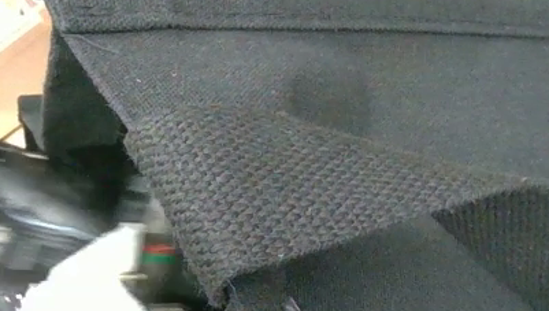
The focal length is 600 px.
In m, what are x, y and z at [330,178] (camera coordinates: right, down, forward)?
(0.011, 0.005, 0.113)

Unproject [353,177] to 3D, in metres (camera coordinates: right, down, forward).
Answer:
(0.015, 0.004, 0.114)

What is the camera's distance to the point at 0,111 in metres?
0.48

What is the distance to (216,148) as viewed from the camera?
110 millimetres

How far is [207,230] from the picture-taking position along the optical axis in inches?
4.04

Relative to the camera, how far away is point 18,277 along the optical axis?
0.23 meters

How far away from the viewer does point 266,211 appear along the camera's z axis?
0.346ft

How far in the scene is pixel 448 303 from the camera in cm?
20.2

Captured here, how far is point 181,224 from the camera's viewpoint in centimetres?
10.5

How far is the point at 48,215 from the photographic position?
0.22m
